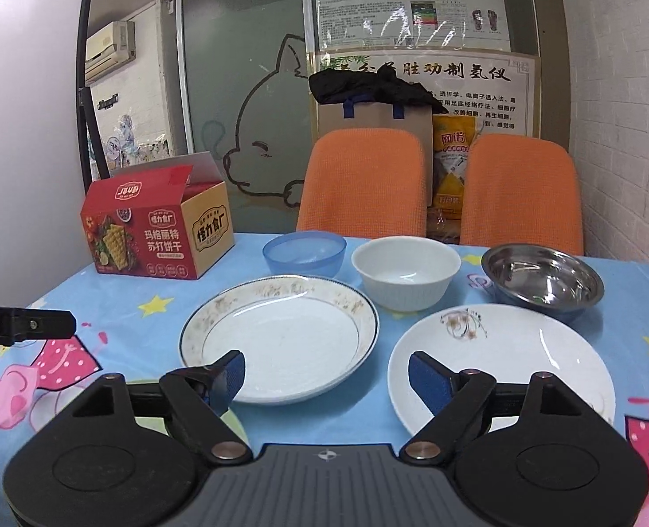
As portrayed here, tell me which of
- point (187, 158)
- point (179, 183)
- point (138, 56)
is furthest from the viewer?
point (138, 56)

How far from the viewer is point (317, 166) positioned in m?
0.917

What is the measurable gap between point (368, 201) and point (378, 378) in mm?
684

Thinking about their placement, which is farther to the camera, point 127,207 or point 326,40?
point 326,40

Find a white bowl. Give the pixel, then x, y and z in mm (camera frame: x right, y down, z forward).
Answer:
(407, 267), at (96, 5, 375)

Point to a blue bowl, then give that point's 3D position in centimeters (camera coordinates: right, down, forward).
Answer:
[304,252], at (-2.7, -1.5, 43.7)

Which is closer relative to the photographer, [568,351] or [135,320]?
[568,351]

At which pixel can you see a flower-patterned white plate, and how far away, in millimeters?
(529,362), 230 millimeters

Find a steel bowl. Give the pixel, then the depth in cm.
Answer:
(544, 274), 31.5 cm

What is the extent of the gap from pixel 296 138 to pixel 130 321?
124.4 cm

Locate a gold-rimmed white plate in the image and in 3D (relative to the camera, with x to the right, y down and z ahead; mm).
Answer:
(280, 338), at (-41, 70, 300)

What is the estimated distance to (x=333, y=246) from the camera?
1.368ft

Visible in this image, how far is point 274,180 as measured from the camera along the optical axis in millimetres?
1531

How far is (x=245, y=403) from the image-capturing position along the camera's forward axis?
0.685 feet

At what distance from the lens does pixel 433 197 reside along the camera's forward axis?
1.133 m

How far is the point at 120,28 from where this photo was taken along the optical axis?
127.6cm

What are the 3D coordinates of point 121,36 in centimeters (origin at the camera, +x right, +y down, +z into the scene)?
(-117.6, -132.3, 130.0)

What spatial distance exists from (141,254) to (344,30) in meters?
1.196

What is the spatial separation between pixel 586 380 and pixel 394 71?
1.229 metres

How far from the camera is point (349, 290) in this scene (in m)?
0.316

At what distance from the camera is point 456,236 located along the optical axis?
101.8 centimetres

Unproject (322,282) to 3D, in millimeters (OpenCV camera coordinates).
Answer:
(-2, 19, 338)
